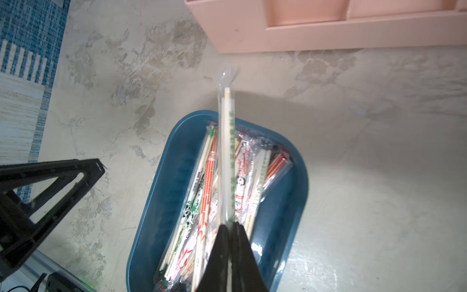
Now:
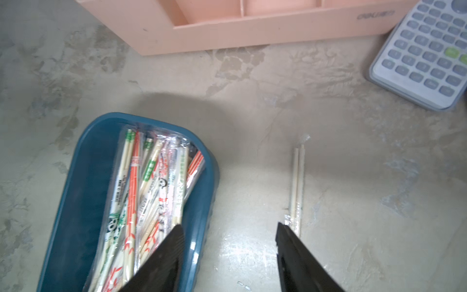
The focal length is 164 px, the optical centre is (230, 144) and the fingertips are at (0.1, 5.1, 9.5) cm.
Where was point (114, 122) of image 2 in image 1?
[203, 119]
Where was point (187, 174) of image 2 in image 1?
[266, 176]
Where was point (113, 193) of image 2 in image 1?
[192, 183]
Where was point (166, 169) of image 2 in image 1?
[246, 169]
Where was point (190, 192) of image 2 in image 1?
[266, 194]
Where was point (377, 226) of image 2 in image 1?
out of view
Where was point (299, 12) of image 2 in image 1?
[421, 15]
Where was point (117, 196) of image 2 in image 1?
[195, 186]
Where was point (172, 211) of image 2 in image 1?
[247, 209]
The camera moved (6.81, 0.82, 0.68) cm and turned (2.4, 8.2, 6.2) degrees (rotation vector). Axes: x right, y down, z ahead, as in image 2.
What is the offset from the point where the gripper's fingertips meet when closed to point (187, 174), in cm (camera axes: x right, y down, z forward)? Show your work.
Same point in image 1: (266, 176)
Lens distortion: small
Without the rotation = (266, 176) rotated by (-2.4, -8.2, -6.2) degrees = (246, 180)
Disparity in x = 246 − 187 = 59 px
Pixels from centre = 246 − 230 = 16 px
Depth = (focal length × move right − pixels from centre × move ahead) / disparity = (164 × 6.81 − 16 × 0.68) / 59 = (1116.84 − 10.88) / 59 = 1105.96 / 59 = 18.7 cm
Right of the camera ≈ -5.0 cm
Down from the camera ≈ 3.2 cm
From the fingertips = (right, down, depth) − fingertips = (-5.0, 3.2, 18.7) − (0.1, 5.1, 9.5) = (-5.1, -1.9, 9.2) cm
Between the fingers? no
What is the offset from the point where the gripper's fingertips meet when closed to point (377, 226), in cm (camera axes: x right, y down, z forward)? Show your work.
Same point in image 1: out of view, so can't triangulate
Depth by eye ≈ 17.6 cm
Right of the camera ≈ 15.8 cm
Down from the camera ≈ 8.1 cm
From the fingertips = (right, down, depth) − fingertips = (15.8, 8.1, 17.6) − (0.1, 5.1, 9.5) = (15.7, 3.0, 8.1) cm
Between the fingers? no
